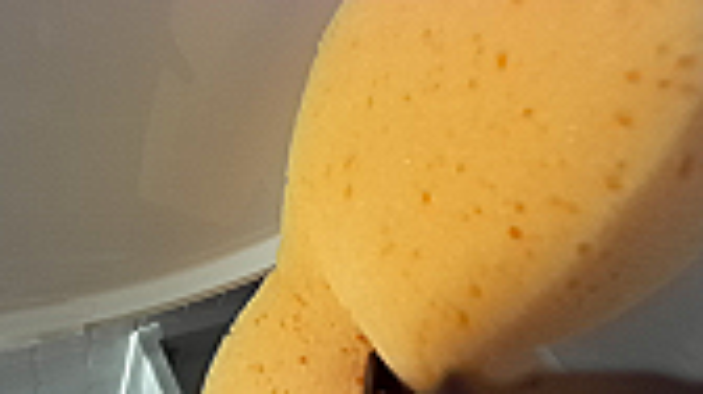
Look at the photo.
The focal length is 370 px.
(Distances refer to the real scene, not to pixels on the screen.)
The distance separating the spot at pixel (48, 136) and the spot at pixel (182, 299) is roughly 0.104 meters.
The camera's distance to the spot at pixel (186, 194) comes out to 0.194 meters.
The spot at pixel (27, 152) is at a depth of 0.147 meters.
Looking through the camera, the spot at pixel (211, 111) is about 0.178 meters away.
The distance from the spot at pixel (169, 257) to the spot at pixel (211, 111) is 0.086 meters.
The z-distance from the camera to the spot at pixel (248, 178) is 0.207 meters.
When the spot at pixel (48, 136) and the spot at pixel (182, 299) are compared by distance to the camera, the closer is the spot at pixel (48, 136).
